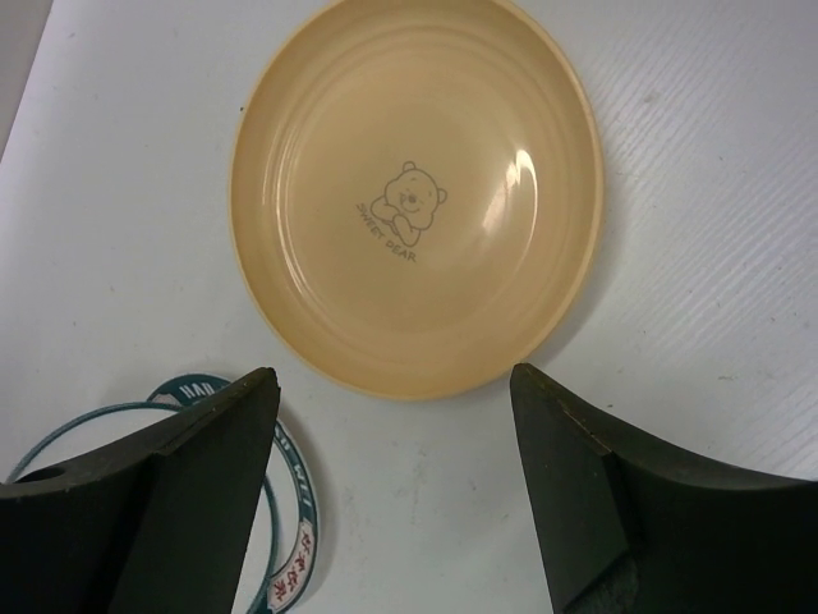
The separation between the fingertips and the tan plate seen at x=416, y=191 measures 13.8 cm.
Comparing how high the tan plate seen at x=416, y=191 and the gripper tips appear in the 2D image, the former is higher.
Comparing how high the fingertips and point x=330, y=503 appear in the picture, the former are higher.
